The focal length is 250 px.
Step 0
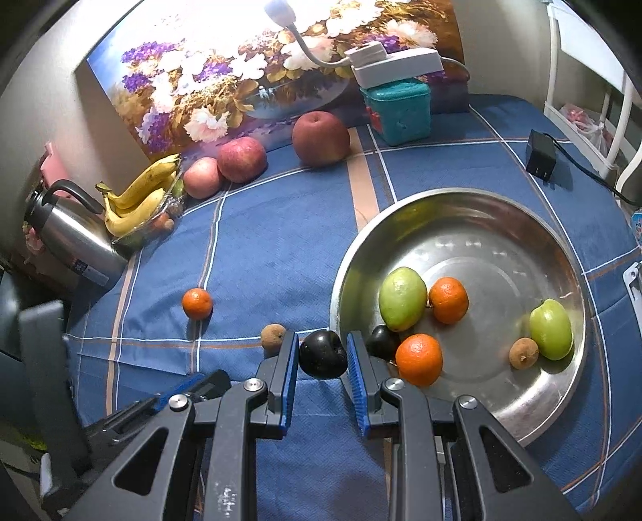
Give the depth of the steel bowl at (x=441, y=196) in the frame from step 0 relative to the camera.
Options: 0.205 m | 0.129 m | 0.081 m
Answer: 0.205 m
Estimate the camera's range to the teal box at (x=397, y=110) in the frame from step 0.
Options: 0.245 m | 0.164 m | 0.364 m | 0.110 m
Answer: 0.245 m
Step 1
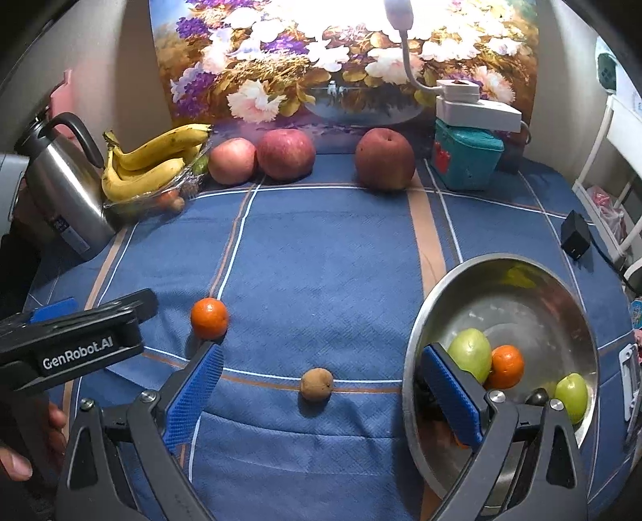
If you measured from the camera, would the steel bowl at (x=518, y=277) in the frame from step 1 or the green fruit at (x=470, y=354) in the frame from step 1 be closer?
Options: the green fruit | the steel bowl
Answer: the green fruit
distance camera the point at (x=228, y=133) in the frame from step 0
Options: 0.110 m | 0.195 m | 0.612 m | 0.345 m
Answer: 0.345 m
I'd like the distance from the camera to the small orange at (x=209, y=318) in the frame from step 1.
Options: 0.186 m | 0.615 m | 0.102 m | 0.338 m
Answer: 0.186 m
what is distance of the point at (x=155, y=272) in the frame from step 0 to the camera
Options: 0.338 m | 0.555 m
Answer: 0.338 m
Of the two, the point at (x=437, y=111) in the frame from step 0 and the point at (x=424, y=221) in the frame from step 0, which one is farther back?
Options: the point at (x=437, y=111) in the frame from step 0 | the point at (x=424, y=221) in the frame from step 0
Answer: the point at (x=437, y=111) in the frame from step 0
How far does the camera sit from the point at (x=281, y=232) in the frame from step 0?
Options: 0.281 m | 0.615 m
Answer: 0.281 m
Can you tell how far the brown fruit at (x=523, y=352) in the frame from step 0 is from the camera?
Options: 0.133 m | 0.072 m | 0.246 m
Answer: 0.133 m
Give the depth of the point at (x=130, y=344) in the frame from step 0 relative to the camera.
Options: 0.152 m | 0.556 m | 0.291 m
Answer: 0.291 m
